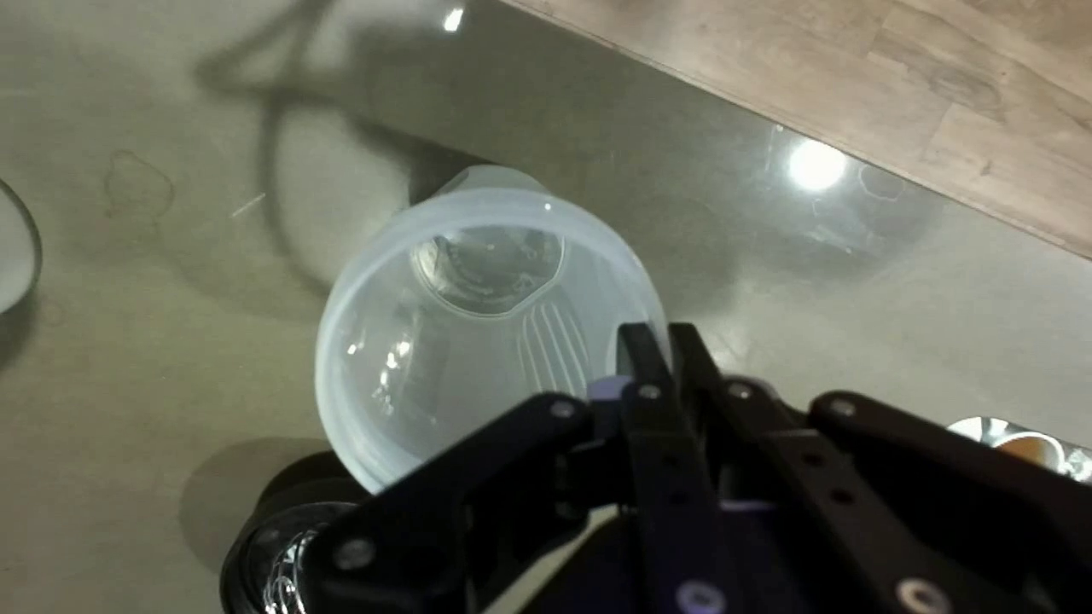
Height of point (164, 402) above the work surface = 0 mm
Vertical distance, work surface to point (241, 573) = 48 mm
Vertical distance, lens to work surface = 281 mm
